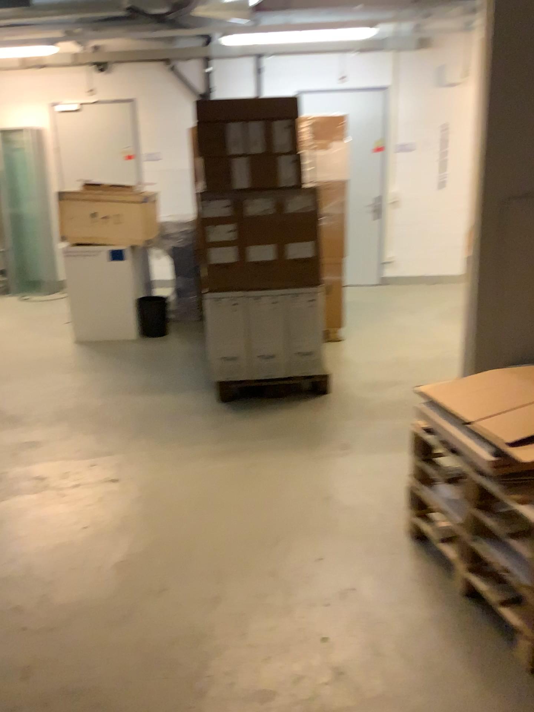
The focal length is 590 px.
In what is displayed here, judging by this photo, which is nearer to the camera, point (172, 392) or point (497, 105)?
point (497, 105)

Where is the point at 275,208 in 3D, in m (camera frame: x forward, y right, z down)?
(3.72, 0.06, -0.88)

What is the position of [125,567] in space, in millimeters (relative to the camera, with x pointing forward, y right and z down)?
(2391, -568, 886)

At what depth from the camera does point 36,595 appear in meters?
2.26

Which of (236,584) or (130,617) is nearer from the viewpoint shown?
(130,617)

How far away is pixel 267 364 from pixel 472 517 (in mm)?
2014

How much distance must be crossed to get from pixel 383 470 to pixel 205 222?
1845mm

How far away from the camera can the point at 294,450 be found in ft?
10.8

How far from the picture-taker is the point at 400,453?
3.24 meters

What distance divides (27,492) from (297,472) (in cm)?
137

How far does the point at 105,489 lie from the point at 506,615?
190cm

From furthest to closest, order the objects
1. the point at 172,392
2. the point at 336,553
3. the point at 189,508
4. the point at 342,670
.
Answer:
the point at 172,392, the point at 189,508, the point at 336,553, the point at 342,670

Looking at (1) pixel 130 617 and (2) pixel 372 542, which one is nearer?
(1) pixel 130 617

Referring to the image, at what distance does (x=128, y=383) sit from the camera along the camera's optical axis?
14.5 feet

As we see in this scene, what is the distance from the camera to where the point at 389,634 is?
1994 mm

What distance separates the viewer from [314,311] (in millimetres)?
3910

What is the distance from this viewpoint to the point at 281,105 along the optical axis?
3545mm

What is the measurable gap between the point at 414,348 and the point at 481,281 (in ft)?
6.22

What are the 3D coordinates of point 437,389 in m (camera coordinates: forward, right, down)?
(2.35, 0.68, 0.16)

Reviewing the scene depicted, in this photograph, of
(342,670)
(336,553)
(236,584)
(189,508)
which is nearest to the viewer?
(342,670)

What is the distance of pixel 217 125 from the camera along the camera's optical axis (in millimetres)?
3535

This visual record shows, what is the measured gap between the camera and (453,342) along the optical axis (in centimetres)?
489

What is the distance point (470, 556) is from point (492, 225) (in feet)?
5.26
